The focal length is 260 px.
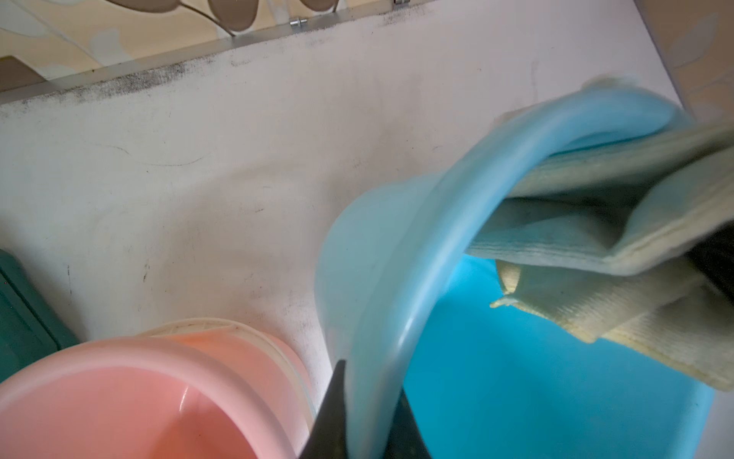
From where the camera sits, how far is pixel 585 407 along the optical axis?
159 millimetres

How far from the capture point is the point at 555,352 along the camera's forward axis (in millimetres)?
178

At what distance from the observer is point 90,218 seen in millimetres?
334

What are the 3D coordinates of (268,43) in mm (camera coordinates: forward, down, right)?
(375, -254, -143)

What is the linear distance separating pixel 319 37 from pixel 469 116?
24.7 centimetres

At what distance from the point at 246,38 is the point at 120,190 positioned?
0.264 m

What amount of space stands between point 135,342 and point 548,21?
1.959ft

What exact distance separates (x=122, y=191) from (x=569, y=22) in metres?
0.687

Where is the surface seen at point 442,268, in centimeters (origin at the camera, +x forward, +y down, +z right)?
(6.3, 0.9, 1.9)

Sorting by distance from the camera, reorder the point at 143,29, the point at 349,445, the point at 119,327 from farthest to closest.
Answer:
the point at 143,29 > the point at 119,327 > the point at 349,445

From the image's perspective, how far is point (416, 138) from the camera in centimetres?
36.0

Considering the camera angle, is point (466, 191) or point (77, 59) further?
point (77, 59)

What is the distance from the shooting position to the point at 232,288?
32.6cm

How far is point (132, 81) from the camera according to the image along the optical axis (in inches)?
14.24

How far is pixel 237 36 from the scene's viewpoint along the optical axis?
376 millimetres

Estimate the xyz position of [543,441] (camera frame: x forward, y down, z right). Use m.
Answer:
(0.162, 0.127, 0.113)

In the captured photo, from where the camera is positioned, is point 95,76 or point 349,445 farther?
point 95,76

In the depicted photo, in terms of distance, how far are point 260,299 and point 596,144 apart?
33.7 centimetres

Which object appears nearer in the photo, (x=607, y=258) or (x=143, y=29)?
(x=607, y=258)

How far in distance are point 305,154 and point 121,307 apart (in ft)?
0.964

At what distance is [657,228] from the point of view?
7.3 centimetres

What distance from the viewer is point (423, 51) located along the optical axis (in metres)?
0.380

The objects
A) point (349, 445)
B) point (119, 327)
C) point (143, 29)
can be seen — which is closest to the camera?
point (349, 445)
